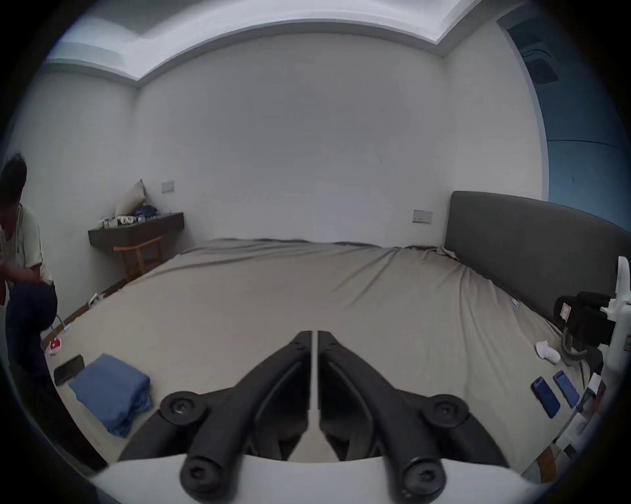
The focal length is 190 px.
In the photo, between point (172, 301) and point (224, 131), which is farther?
point (224, 131)

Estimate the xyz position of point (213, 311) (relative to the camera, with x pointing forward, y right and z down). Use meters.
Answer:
(0.551, -0.345, 0.201)

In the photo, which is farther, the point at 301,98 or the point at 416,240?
the point at 416,240

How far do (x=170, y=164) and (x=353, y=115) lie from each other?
1605 mm

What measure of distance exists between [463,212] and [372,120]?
948mm

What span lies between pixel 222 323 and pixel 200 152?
1.427 metres

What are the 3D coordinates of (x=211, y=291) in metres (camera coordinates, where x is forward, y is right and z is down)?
(0.668, -0.420, 0.158)

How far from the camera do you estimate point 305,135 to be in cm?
116.4

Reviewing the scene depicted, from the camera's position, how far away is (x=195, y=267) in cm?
86.8

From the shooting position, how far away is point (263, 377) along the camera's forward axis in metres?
0.062

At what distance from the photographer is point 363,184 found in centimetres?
126.3

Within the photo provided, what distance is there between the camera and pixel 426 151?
1137 mm

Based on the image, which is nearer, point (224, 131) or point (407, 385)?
point (407, 385)

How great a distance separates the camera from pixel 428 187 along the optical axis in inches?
48.46

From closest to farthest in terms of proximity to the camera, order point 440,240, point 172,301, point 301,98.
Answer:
point 172,301 → point 301,98 → point 440,240

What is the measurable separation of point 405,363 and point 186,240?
182.4 centimetres

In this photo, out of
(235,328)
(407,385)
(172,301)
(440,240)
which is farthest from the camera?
(440,240)

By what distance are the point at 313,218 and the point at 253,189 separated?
50.1cm

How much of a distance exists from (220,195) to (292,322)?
1.242 metres

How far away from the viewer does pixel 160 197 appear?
52.49 inches

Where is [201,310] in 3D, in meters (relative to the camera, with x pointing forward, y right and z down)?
(0.548, -0.394, 0.200)

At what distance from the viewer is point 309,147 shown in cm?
119.5

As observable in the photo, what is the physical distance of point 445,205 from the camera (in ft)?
4.131
